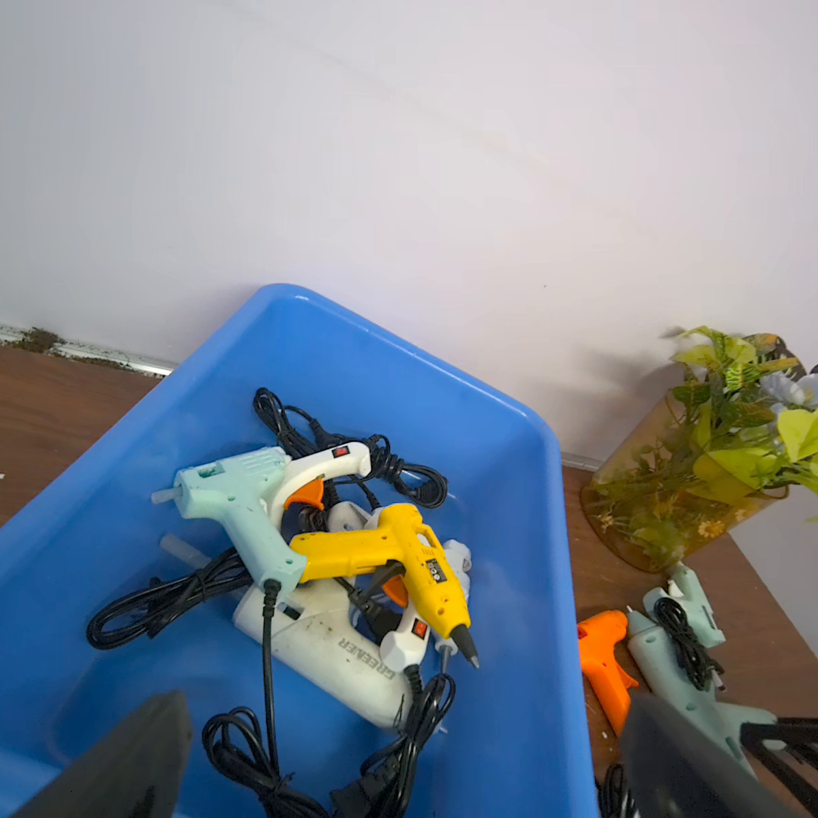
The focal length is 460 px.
> Would tapping the storage box at [26, 568] from the right move it closer to the middle of the image?
1) no 2) yes
1
> If the wrist camera were remounted upside down, on which side of the white glue gun at [309, 638] would the gripper show up in its photos, left or right?
1) right 2) left
2
